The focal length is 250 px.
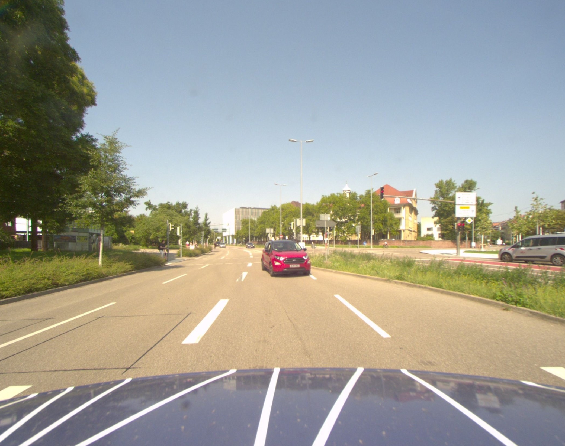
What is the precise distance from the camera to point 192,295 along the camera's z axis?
307 inches

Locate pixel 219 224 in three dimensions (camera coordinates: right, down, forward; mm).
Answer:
(-13295, 397, 52194)

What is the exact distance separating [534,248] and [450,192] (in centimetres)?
7899

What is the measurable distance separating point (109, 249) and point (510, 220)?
46.2m

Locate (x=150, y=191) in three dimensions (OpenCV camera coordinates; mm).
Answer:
(-6934, -1626, 13004)

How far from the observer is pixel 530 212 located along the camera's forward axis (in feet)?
76.8

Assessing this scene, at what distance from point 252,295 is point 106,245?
30.0 m

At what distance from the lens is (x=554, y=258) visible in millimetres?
13801

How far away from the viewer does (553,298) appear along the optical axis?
195 inches

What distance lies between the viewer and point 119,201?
12195 mm

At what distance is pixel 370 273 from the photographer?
11251 millimetres

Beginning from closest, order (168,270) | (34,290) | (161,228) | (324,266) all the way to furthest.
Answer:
(34,290), (324,266), (168,270), (161,228)

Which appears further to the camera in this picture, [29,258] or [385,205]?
[385,205]

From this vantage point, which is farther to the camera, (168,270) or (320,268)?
(168,270)

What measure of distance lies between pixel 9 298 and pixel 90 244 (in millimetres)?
19995

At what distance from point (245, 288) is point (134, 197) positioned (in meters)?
8.16

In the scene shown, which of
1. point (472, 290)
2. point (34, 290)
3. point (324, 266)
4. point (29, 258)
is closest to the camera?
point (472, 290)

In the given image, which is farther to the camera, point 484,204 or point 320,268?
point 484,204

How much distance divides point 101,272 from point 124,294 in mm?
3239

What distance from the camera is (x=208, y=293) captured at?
801cm

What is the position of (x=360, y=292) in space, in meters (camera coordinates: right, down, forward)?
(2.54, 2.25, 7.87)

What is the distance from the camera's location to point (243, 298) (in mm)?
7270

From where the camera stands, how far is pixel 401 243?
77719mm
